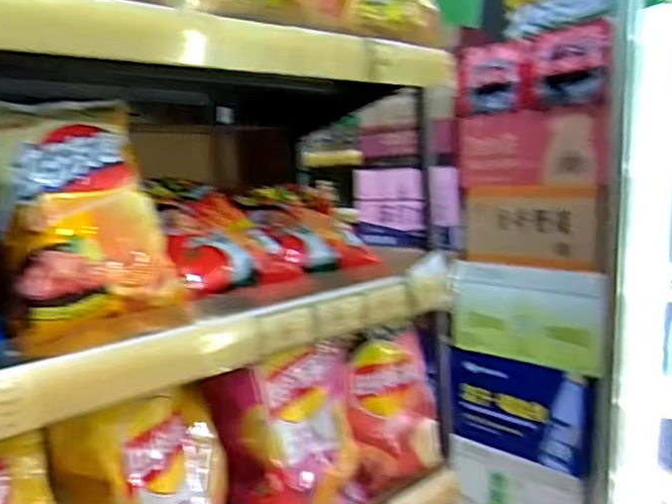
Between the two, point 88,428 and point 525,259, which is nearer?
point 88,428

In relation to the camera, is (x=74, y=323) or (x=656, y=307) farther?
(x=656, y=307)

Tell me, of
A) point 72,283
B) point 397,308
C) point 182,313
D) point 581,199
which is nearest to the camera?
point 72,283

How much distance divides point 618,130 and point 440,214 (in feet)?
1.583

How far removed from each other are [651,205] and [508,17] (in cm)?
65.9

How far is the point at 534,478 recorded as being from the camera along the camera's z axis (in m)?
1.565

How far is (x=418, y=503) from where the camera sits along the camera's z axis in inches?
26.29

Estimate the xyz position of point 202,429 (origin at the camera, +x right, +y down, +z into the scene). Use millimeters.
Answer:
(-111, 146, 507)

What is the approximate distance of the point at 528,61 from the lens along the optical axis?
1.423 meters

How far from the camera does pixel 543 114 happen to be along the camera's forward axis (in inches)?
56.03

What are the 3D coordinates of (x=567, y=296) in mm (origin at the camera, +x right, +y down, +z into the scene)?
(472, 94, 1401)

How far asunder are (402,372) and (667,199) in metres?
0.990

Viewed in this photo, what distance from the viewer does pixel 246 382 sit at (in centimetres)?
52.2

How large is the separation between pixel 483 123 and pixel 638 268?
45.7 centimetres

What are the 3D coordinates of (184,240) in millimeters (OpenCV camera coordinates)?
(-131, -10, 532)

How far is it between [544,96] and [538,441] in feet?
2.540

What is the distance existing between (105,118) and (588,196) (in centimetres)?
110.7

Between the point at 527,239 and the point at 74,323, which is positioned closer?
the point at 74,323

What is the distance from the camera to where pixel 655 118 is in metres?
1.418

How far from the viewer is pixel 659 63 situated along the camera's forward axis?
1.370m

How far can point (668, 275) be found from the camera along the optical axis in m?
1.363

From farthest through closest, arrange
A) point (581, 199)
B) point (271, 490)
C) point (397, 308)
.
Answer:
point (581, 199)
point (397, 308)
point (271, 490)

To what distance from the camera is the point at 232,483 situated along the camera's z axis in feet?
1.693
